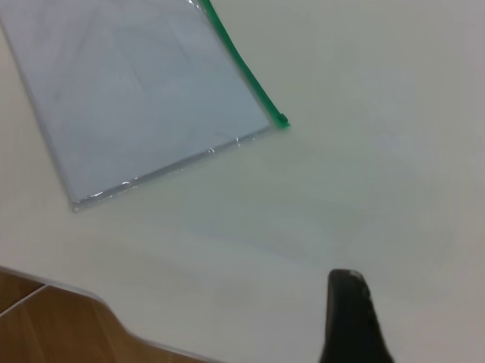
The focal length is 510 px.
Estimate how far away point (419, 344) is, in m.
0.456
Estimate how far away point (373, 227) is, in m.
0.508
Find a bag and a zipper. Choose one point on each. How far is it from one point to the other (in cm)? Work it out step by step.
Bag: pixel (143, 85), depth ~ 57.0 cm
Zipper: pixel (230, 51), depth ~ 60.2 cm
Difference in the image plane ~ 10.5 cm
Depth difference = 60.2 - 57.0 = 3.2 cm
Straight-line distance = sqrt(difference in the image plane**2 + depth difference**2) = sqrt(10.5**2 + 3.2**2) = 11.0 cm
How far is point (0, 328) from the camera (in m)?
1.165
